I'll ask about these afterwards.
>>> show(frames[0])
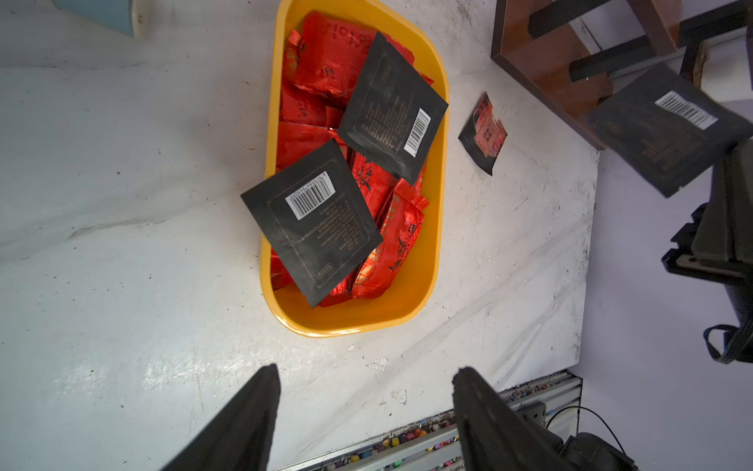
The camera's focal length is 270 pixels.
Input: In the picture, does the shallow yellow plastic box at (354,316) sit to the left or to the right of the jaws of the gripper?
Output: left
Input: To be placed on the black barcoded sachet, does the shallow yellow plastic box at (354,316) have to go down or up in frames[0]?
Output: up
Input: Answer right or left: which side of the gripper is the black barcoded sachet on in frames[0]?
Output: left
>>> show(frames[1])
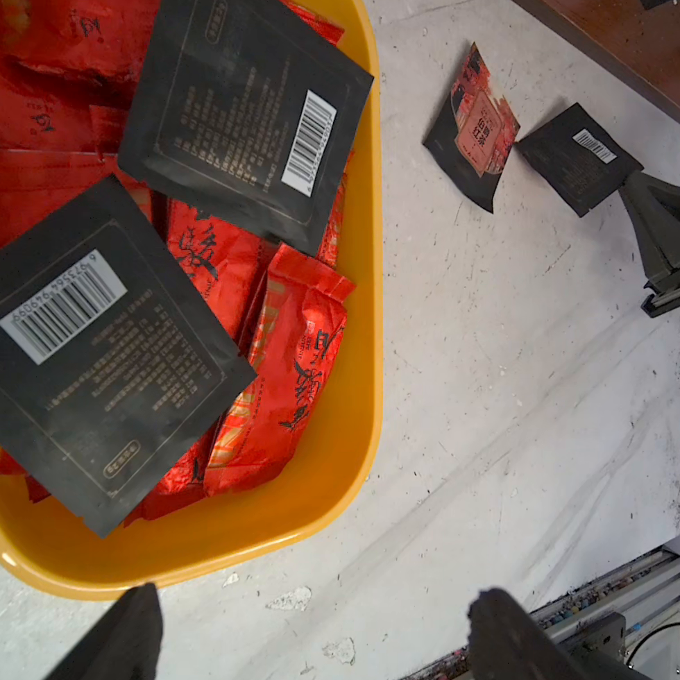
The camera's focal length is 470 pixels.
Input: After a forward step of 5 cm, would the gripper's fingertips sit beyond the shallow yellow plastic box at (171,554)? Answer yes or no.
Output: no
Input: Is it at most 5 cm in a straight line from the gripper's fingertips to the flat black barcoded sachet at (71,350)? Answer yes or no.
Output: no
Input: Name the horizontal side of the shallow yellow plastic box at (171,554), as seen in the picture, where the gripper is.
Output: right
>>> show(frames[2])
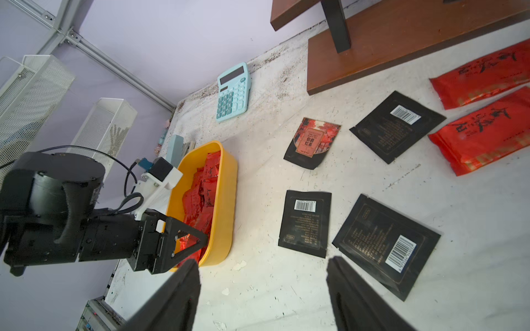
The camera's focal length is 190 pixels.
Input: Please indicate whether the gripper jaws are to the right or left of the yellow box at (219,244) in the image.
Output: right
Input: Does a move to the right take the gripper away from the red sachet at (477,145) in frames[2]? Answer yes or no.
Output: no
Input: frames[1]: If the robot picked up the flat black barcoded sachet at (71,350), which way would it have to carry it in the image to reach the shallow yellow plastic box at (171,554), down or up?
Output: down
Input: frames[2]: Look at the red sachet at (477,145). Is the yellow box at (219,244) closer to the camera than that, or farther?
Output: farther
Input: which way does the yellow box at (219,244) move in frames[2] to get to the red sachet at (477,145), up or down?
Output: up
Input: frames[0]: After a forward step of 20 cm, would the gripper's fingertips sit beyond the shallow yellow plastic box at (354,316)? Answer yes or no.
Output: yes
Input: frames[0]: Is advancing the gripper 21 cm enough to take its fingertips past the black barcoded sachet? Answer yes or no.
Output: yes
